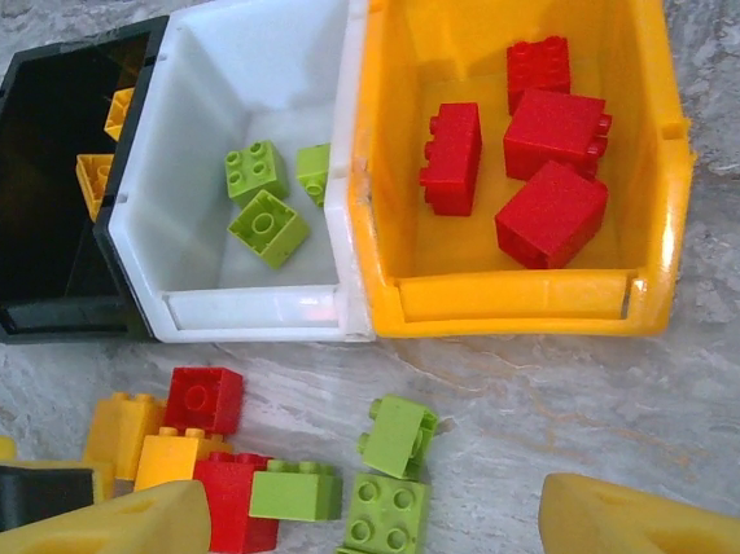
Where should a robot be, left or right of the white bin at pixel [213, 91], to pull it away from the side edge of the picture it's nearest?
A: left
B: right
B
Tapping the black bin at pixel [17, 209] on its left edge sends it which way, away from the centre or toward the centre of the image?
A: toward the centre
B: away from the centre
A
